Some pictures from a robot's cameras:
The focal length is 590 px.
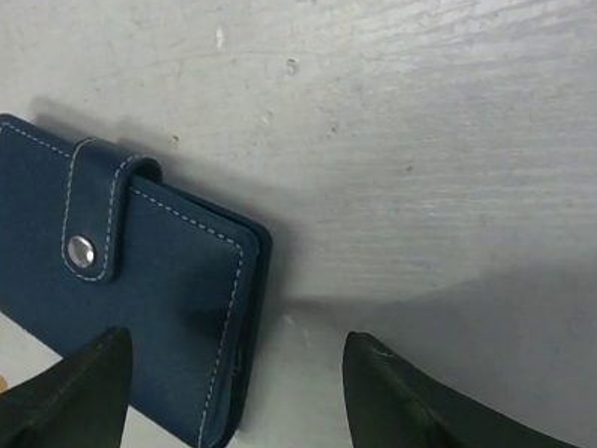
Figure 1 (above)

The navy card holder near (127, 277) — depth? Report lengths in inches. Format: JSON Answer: {"value_in": 6.4}
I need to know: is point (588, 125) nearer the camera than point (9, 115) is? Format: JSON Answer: {"value": true}
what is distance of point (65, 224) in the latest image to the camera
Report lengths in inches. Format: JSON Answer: {"value_in": 6.6}
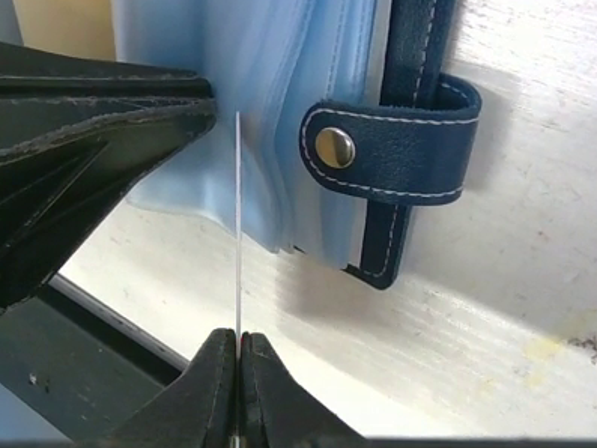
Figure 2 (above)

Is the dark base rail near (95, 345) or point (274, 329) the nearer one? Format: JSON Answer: {"value": "point (274, 329)"}
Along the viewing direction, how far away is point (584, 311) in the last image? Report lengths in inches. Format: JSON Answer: {"value_in": 5.6}
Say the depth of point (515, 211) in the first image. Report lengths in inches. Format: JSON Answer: {"value_in": 4.8}
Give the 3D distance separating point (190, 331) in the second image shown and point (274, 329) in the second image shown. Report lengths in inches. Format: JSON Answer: {"value_in": 2.0}
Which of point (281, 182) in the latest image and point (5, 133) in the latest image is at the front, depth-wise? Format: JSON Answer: {"value": "point (5, 133) in the latest image"}
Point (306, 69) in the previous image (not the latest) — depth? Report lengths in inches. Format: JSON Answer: {"value_in": 5.5}
